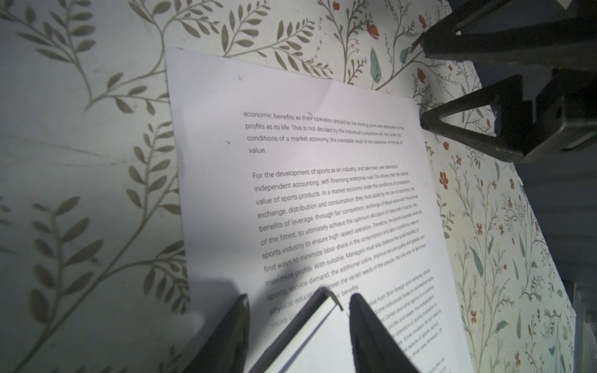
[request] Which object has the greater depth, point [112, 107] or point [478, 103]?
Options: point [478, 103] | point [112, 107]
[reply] point [478, 103]
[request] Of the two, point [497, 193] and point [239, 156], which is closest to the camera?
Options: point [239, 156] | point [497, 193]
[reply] point [239, 156]
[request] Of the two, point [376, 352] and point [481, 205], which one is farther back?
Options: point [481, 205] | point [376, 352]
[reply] point [481, 205]
